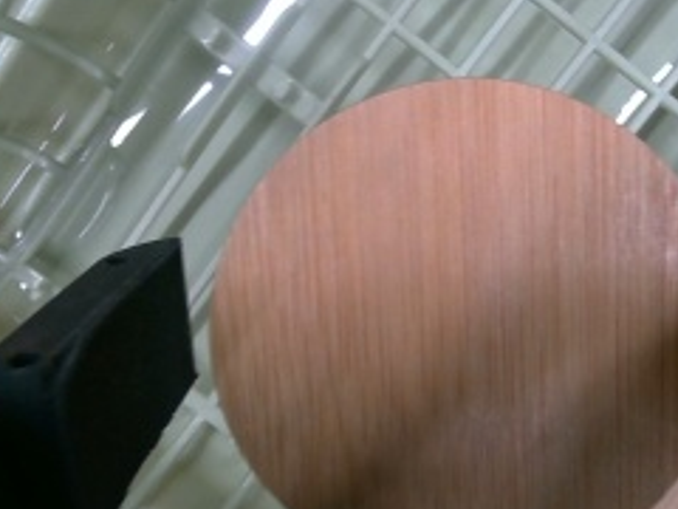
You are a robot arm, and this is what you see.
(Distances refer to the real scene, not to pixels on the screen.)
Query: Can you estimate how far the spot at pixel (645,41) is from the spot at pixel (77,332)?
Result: 18.0 cm
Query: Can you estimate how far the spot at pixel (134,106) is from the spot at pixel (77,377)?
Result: 13.5 cm
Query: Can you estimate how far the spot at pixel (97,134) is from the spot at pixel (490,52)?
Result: 12.1 cm
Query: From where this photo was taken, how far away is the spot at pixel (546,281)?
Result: 7.7 cm
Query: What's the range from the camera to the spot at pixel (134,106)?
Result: 18.5 cm
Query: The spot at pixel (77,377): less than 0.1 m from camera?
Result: yes
